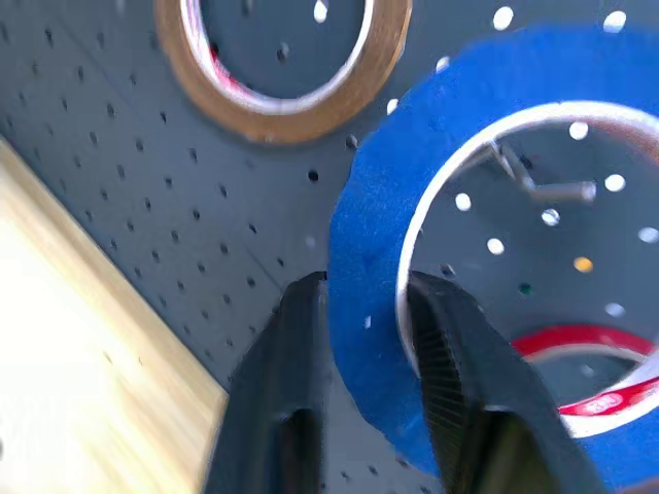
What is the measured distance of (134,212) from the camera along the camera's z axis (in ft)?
0.808

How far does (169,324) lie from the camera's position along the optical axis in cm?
28.0

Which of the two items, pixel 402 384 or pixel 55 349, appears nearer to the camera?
pixel 402 384

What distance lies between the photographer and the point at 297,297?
0.081 meters

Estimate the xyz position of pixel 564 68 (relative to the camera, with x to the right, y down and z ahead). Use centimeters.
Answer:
(5.2, -3.9, 8.7)

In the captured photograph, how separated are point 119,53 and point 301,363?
20.8 centimetres

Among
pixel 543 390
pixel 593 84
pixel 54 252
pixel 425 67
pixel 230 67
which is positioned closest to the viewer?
pixel 543 390

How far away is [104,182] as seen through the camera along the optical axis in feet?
0.805

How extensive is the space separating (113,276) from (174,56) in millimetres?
162

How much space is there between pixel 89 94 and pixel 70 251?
0.105 meters

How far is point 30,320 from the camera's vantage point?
23.3 centimetres

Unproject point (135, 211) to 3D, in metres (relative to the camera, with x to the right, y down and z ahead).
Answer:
(-0.115, -0.021, 0.245)

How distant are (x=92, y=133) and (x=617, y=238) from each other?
10.38 inches

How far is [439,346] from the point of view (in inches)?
2.85

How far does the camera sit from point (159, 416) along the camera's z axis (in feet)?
0.847

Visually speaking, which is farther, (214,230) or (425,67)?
(214,230)

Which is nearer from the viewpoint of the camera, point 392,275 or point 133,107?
point 392,275

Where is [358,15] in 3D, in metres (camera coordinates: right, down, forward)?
(0.013, -0.087, 0.152)

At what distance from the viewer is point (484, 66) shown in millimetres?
89

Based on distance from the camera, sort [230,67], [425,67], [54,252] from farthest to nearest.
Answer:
[54,252]
[230,67]
[425,67]

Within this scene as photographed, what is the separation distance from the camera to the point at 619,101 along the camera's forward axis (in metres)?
0.087

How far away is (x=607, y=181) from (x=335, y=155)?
10.2cm
